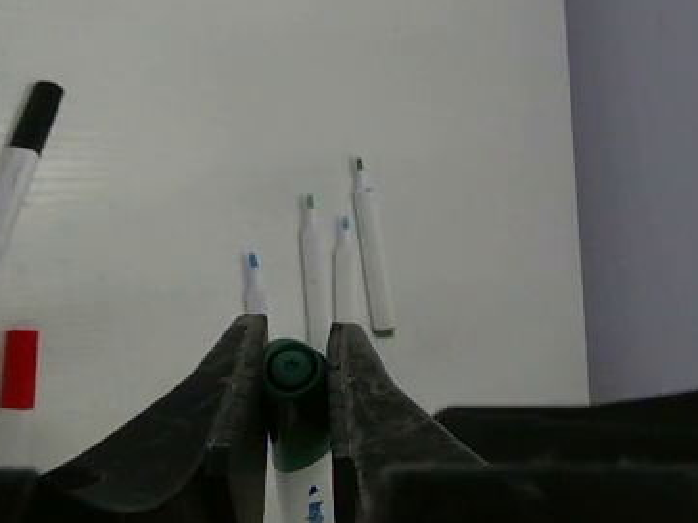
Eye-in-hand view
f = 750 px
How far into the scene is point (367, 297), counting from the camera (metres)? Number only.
0.461
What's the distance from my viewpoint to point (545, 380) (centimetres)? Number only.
65.7
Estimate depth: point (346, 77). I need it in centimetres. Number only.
44.8
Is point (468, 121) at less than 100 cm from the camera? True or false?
True.
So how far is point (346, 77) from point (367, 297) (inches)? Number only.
5.3
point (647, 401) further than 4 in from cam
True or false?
True.
